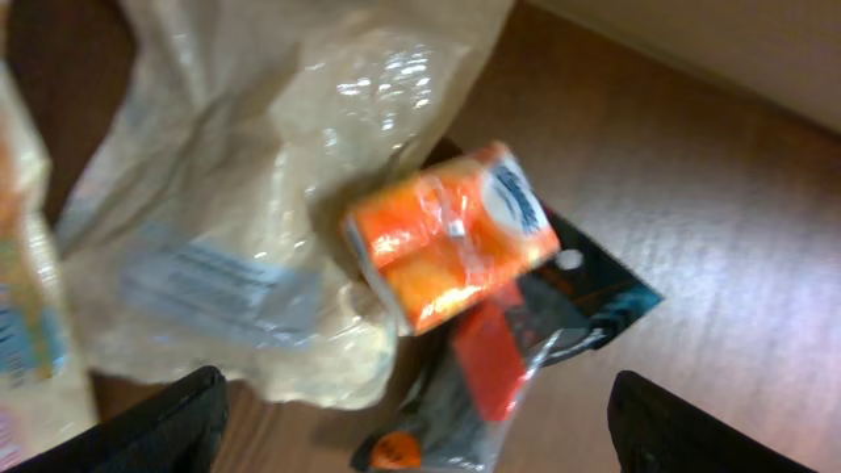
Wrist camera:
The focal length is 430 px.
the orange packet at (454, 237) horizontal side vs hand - Right.
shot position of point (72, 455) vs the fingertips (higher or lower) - Lower.
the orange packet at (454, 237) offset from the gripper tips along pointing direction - 6.8 cm.
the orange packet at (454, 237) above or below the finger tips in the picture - Above.
